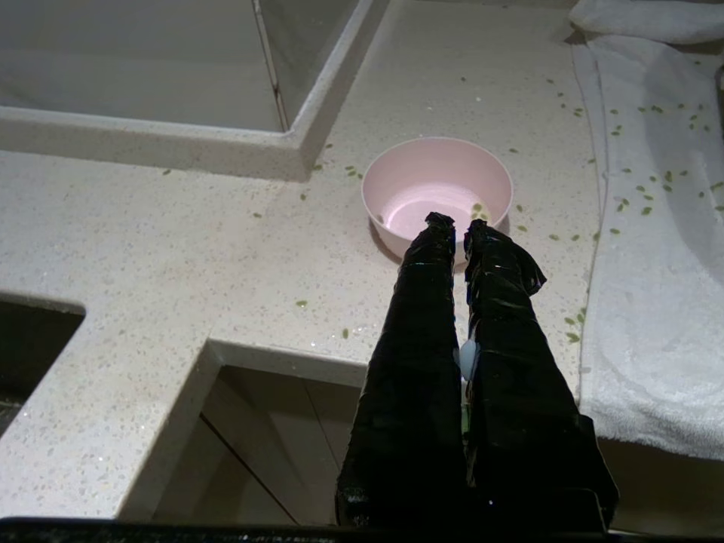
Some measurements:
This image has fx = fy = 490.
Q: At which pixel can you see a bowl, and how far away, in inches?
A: (437, 188), 17.8in
